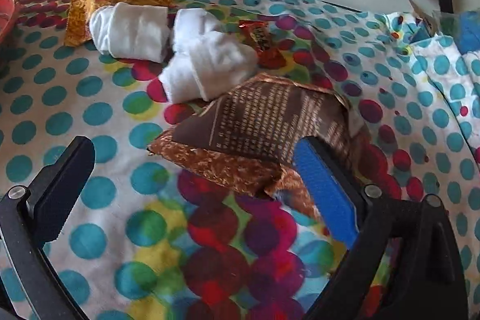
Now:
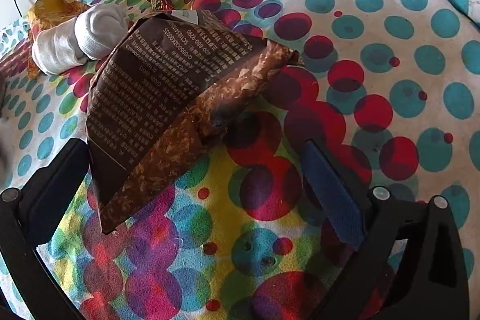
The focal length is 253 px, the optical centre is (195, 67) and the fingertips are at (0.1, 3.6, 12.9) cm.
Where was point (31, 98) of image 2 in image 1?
[66, 70]
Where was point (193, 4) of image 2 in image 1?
[294, 56]
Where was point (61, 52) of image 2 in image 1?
[144, 39]
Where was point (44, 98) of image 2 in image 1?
[91, 79]
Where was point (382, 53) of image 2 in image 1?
[420, 150]
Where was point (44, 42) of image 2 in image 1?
[124, 18]
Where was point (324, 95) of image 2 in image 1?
[390, 170]
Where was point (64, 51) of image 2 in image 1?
[148, 40]
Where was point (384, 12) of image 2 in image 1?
[422, 122]
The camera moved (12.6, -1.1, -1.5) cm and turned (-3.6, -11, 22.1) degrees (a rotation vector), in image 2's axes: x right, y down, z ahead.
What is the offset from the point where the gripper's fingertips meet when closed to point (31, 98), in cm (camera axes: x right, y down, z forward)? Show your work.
Same point in image 1: (66, 70)
Lens distortion: too large to triangulate
Estimated depth ≈ 26.1 cm
Right of the camera ≈ -20.0 cm
Down from the camera ≈ 3.8 cm
From the fingertips = (right, down, depth) - fingertips = (-20.0, 3.8, 26.1) - (0.1, 3.6, 12.9) = (-20.1, 0.2, 13.2) cm
If I closed now, would that point be between the fingertips? no
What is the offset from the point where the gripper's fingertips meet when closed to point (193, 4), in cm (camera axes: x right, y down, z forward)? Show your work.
Same point in image 1: (294, 56)
Lens distortion: small
Without the rotation = (294, 56) rotated by (3.6, 11, -22.1) degrees = (339, -12)
Shift in x = 339 - 193 = 146 px
Pixels from centre = 339 - 195 = 144 px
Depth = (focal length · move right - pixels from centre · move ahead) / shift = (253 · 12.6 - 144 · (-1.5)) / 146 = (3187.8 - (-216)) / 146 = 3403.8 / 146 = 23.3 cm
Right of the camera ≈ -0.1 cm
Down from the camera ≈ -6.0 cm
From the fingertips = (right, down, depth) - fingertips = (-0.1, -6.0, 23.3) - (0.1, 3.6, 12.9) = (-0.2, -9.6, 10.4) cm
If I closed now, would that point be between the fingertips? no
